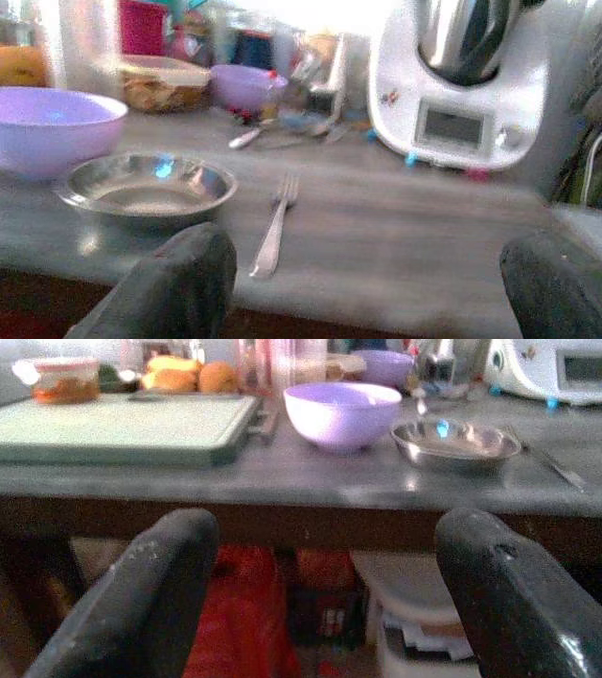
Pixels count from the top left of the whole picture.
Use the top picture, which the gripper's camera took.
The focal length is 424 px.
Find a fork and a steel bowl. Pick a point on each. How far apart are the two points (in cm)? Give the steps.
Fork: at (273, 227), depth ≈ 37.9 cm
Steel bowl: at (146, 185), depth ≈ 39.7 cm
Gap across the image ≈ 12.8 cm
Depth gap = 39.7 − 37.9 = 1.8 cm
Total distance = √(gap across the image² + depth gap²) = √(12.8² + 1.8²) = 12.9 cm
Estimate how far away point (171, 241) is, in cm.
8.8
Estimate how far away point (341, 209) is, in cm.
44.2
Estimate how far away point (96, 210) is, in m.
0.310
